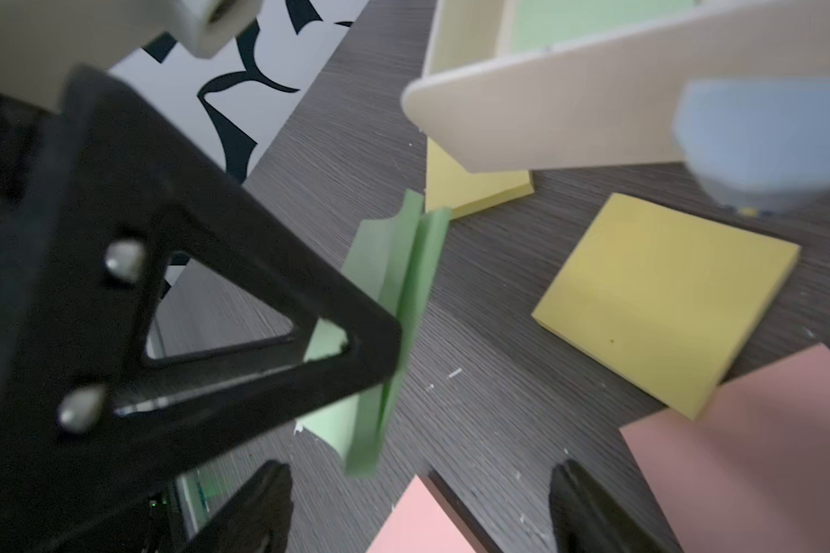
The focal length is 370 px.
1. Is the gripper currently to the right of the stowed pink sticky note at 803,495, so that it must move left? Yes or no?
No.
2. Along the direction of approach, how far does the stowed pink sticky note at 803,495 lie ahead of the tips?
1.7 centimeters.
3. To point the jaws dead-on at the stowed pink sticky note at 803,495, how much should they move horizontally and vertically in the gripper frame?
12.6 centimeters to the right; 3.2 centimeters down.
